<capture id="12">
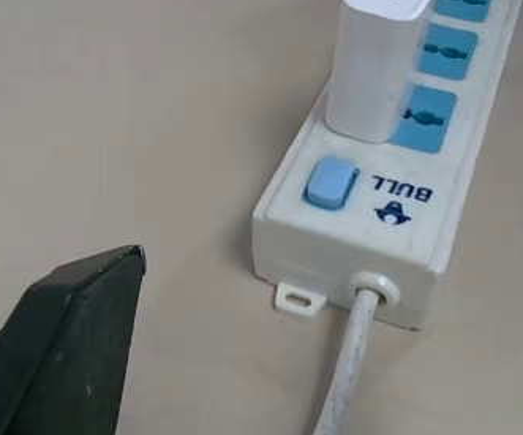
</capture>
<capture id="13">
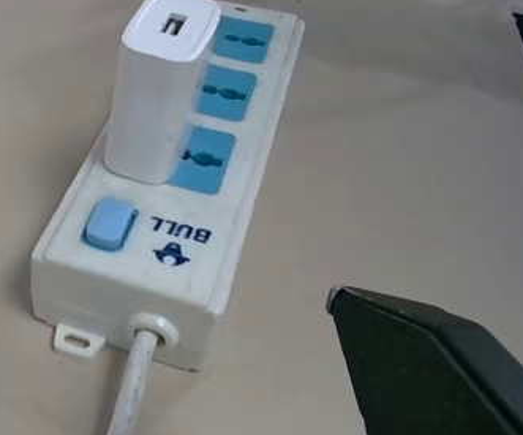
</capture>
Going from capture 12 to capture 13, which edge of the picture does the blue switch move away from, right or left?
Right.

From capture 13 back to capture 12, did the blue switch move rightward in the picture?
Yes.

